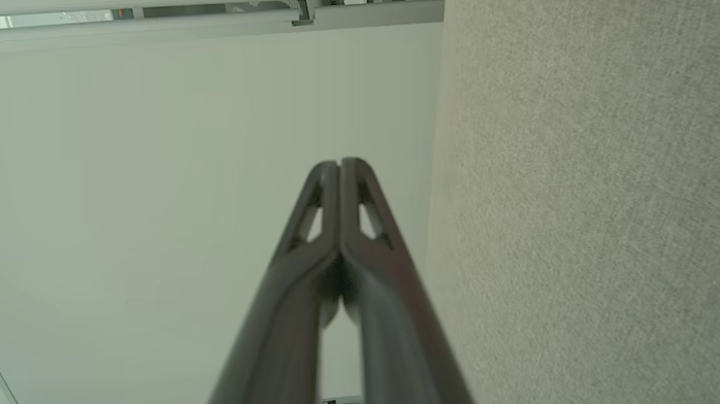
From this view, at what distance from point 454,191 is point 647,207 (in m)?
0.24

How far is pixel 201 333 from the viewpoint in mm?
1116

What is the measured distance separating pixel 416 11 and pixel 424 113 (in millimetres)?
181

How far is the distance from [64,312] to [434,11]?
915mm

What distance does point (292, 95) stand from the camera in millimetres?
835

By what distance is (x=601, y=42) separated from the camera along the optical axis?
215 millimetres

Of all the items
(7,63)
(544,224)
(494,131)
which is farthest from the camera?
(7,63)

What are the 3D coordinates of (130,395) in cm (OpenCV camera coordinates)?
(-52.7, 44.3, 119.2)

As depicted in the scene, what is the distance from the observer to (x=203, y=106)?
81.4 cm

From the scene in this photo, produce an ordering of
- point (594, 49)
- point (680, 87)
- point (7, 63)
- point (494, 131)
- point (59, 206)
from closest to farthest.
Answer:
point (680, 87)
point (594, 49)
point (494, 131)
point (7, 63)
point (59, 206)

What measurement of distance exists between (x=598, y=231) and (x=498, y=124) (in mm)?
110

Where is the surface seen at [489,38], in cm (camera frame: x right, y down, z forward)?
(8.4, -10.6, 32.7)

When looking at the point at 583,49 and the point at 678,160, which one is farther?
the point at 583,49

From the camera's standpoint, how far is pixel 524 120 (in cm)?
28.9

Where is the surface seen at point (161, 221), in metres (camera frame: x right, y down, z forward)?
(-0.365, 0.036, 0.927)

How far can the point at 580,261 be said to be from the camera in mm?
255

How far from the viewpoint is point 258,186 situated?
92.3 cm

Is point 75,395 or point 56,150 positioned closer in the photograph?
point 56,150

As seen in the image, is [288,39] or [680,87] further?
[288,39]

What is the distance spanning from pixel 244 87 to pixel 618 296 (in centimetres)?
68.9

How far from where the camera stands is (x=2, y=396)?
113.0 cm

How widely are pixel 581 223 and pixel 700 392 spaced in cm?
8.1

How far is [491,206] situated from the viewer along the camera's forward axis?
1.163 ft
